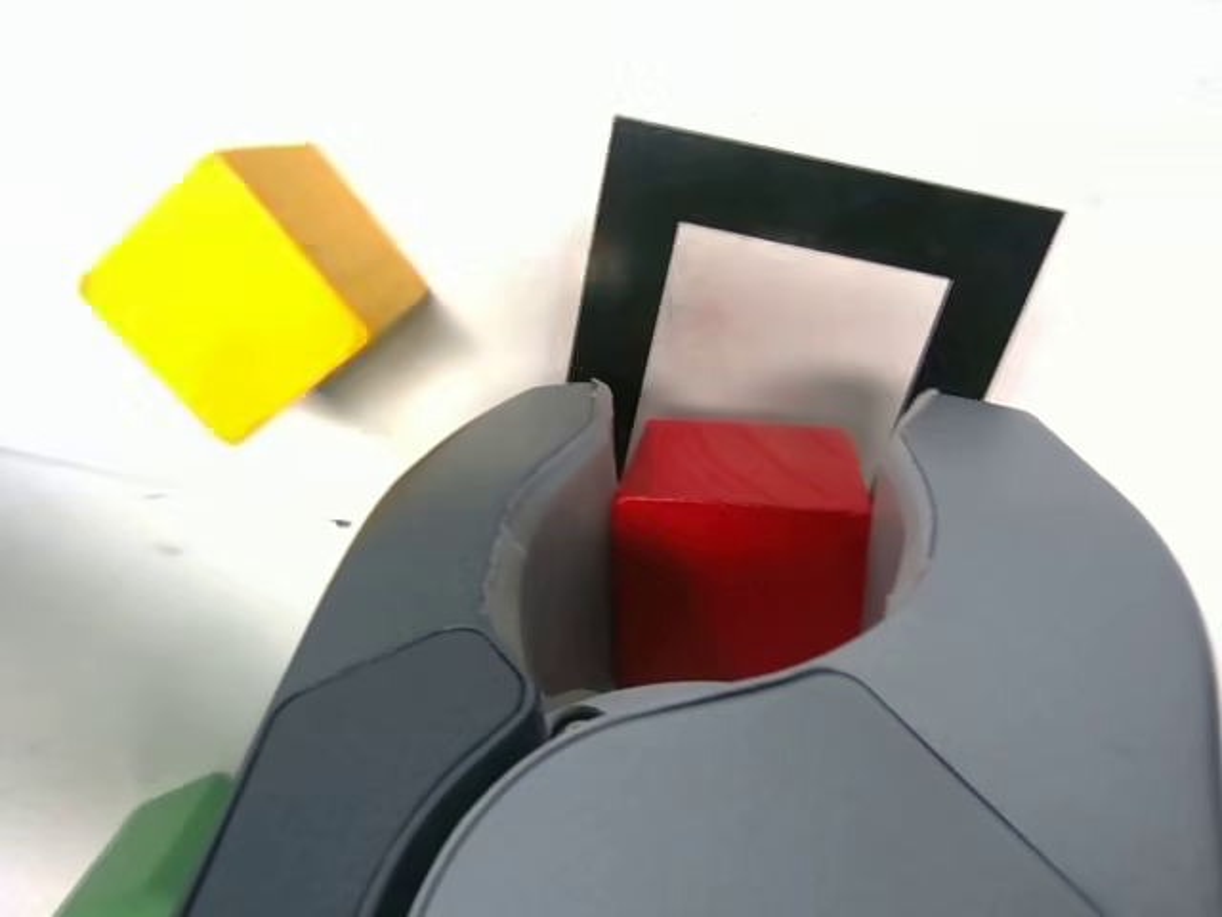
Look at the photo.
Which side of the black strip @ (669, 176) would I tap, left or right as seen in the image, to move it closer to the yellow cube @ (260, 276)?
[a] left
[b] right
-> [b]
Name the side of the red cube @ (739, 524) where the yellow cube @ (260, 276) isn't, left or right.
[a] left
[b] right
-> [b]
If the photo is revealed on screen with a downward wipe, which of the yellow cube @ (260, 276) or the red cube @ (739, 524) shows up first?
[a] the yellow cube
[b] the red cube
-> [a]
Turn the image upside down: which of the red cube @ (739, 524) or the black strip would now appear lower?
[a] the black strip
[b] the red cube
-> [a]
